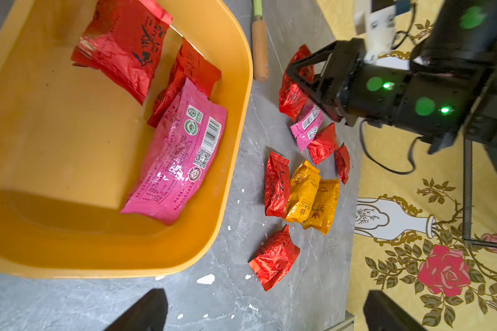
Question: Shift the hand to face the red sachet at [119, 47]: how much over and up or down (cm)?
Answer: 11.4 cm left, then 10.3 cm up.

Question: What would it take, sideways and vertically, for the arm to point at the pink tea bag at [177, 161] (cm)?
Answer: 7.8 cm left, then 1.7 cm up.

Question: Align with the red tea bag at [278, 170]: left or right?
Answer: Right.

Question: How far forward until the jaws are level with the red tea bag at [278, 170] (cm)?
Answer: 25.4 cm.

